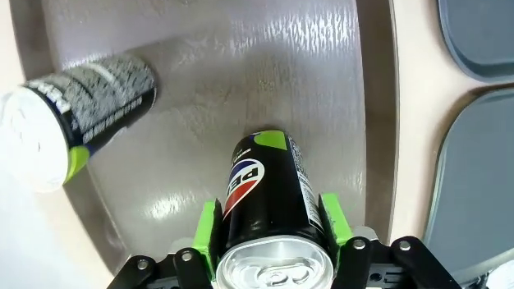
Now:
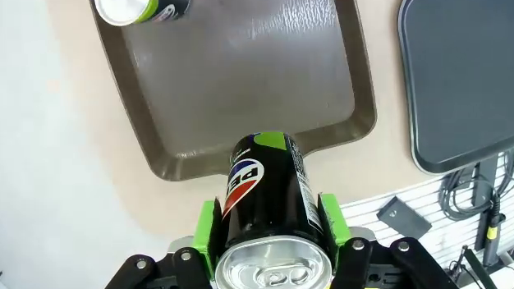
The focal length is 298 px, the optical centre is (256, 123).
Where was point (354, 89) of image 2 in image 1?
[366, 221]
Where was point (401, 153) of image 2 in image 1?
hidden
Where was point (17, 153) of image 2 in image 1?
out of view
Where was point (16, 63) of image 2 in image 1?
out of view
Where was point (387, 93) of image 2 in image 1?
[405, 222]
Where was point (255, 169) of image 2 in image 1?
moved
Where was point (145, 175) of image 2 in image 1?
[108, 269]
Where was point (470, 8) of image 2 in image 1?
out of view
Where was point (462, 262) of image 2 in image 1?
out of view
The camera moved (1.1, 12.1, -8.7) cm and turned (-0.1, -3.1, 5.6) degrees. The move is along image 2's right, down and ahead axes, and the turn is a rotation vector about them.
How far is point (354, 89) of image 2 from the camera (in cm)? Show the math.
In image 1: (366, 221)
Lens distortion: too large to triangulate
Estimated depth ≈ 33.9 cm
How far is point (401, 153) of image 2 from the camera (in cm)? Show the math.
In image 1: hidden, so can't triangulate
Estimated depth ≈ 36.9 cm
